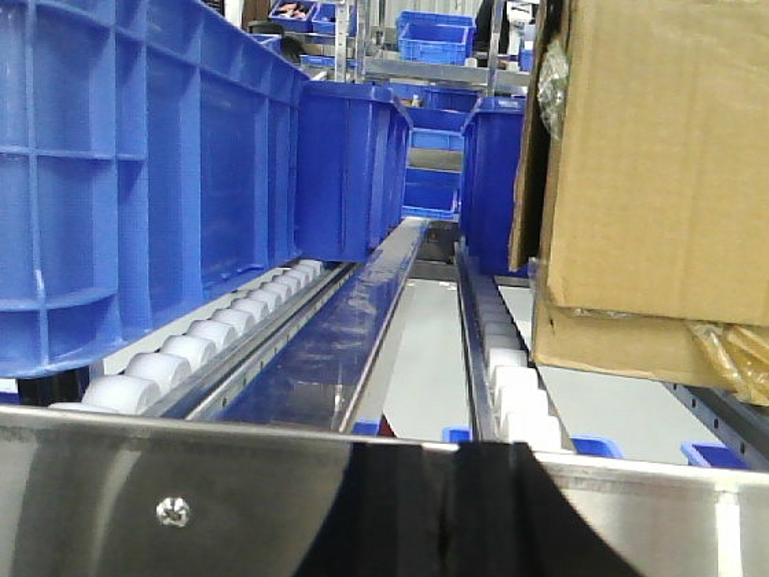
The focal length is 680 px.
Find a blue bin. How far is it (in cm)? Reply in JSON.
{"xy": [352, 124], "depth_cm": 64.3}
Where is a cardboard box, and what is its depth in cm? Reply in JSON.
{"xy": [706, 191], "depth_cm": 33.0}
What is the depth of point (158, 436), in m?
0.180
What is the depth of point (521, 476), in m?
0.099
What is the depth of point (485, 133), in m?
0.651
